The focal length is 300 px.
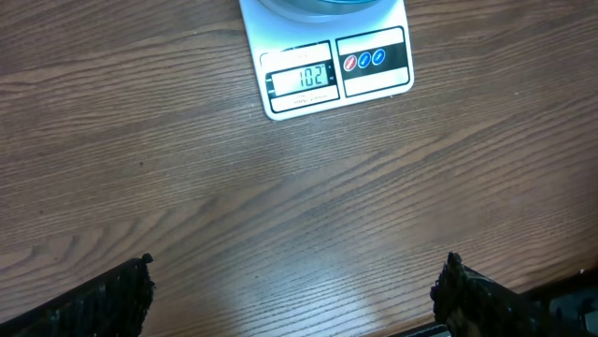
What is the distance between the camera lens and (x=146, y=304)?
0.10 m

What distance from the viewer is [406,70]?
0.30 metres

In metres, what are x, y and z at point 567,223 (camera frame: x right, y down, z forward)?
(0.313, 0.063, 0.351)

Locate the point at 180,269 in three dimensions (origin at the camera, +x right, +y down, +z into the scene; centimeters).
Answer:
(-12.3, 10.4, 31.4)

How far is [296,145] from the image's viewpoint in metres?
0.31

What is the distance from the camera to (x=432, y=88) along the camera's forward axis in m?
0.32

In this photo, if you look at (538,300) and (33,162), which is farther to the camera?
(538,300)

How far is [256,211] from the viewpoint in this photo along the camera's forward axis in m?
0.32

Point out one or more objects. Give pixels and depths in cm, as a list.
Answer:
- scale display (301,77): 29.1 cm

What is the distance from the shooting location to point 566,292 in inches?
13.12

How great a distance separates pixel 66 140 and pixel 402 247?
1.183 feet

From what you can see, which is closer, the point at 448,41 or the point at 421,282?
the point at 448,41

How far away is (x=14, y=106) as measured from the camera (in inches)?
11.20

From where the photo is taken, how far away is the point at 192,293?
1.041 ft

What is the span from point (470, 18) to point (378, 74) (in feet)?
0.41

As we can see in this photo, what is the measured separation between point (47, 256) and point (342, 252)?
300 millimetres

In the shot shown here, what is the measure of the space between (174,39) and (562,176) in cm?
44.8
